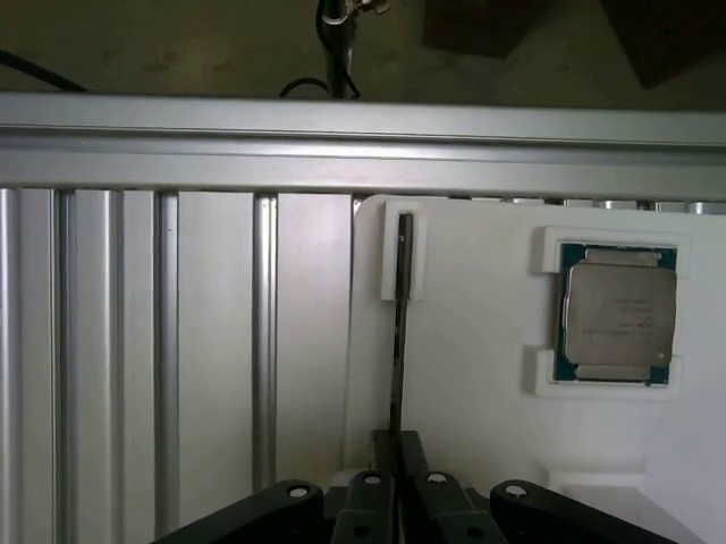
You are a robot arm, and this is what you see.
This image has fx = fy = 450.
Between the white holder @ (x=477, y=384) and the surface at (x=511, y=20), which is further from where the shot was taken? Tell me briefly.
The surface at (x=511, y=20) is further away.
Please report the distance between the lens and the slatted table @ (x=217, y=339). Use centimeters. Tell me briefly.
About 18 centimeters.
How far from the camera would you say the processor @ (x=618, y=317) is (centimeters)? Tell me briefly.
Roughly 17 centimeters from the viewpoint.
Distance of the ram @ (x=398, y=339) from the lens (centimeters)? Tell me briefly.
It's roughly 17 centimeters from the lens.
How far is the table rails @ (x=264, y=339) to the slatted table @ (x=217, y=339) (centimeters)? Tell me briefly.
About 2 centimeters apart.
how about the table rails @ (x=264, y=339), is it farther than 34 centimeters from the camera
nope
Where along the depth axis is the surface at (x=614, y=445), counting from the camera (centimeters)? Tell me briefly.
Roughly 18 centimeters.
